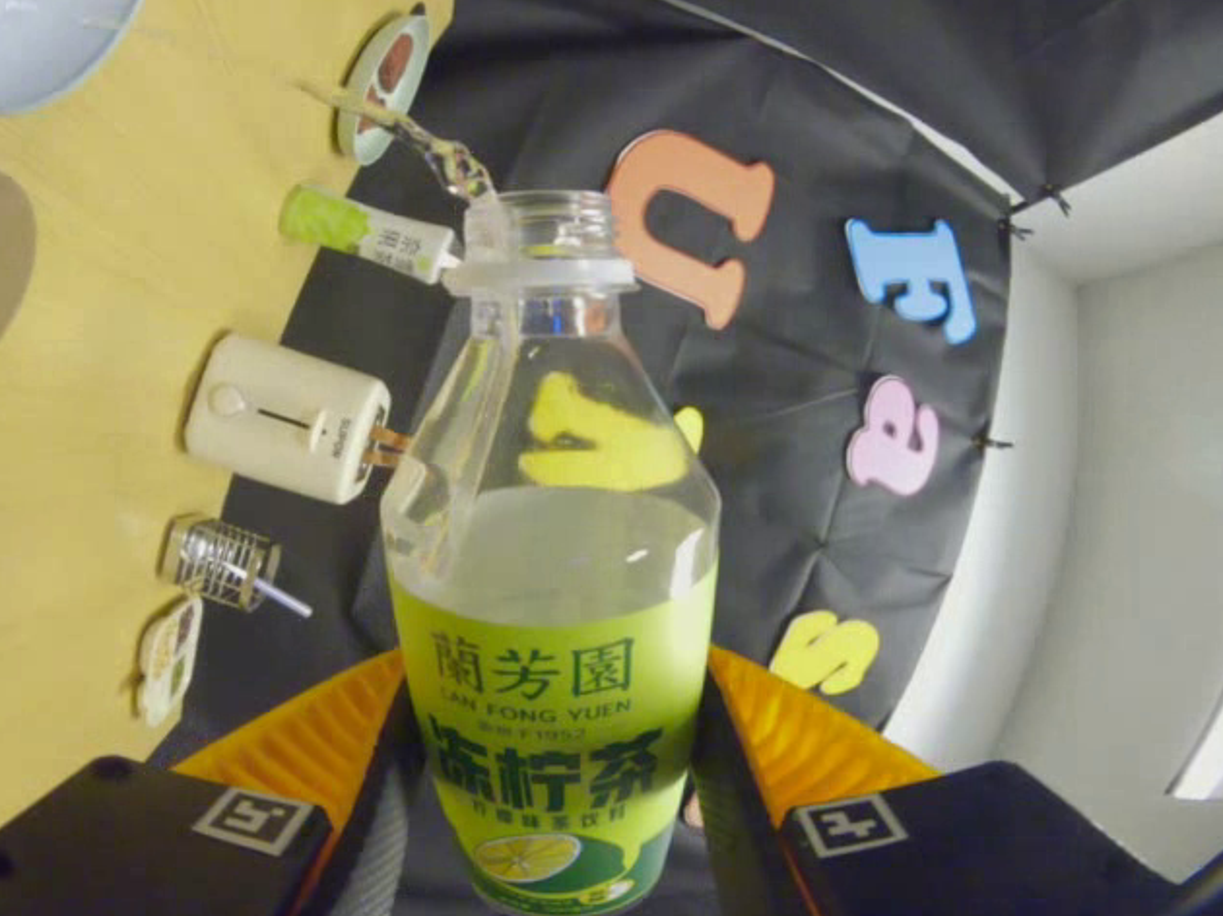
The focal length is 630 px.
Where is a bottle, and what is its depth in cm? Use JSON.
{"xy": [554, 505], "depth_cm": 9.6}
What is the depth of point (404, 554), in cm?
10.0
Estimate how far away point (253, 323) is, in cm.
57.7
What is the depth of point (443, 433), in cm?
10.4
